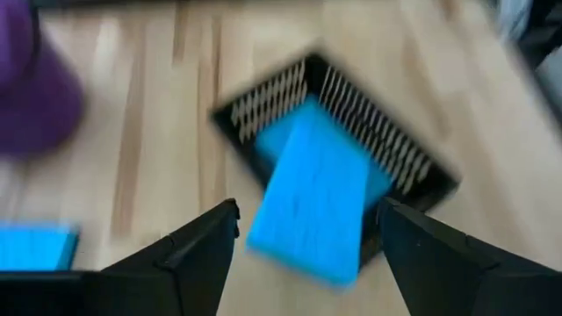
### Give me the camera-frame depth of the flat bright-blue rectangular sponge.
6.7 inches

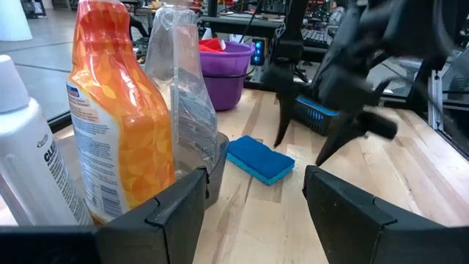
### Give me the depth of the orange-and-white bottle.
7.4 inches

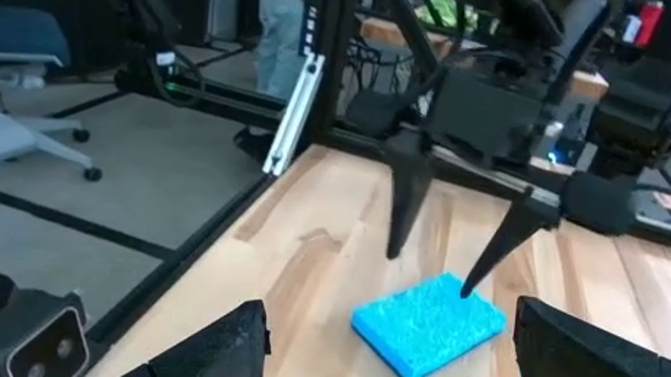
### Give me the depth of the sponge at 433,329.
13.1 inches

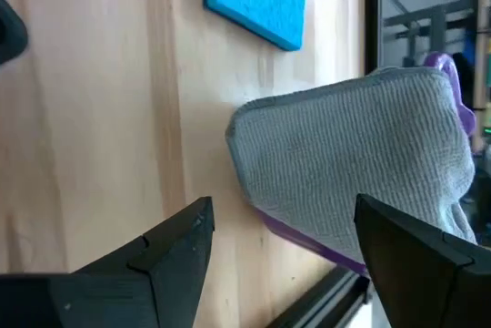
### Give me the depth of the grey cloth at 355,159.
5.2 inches

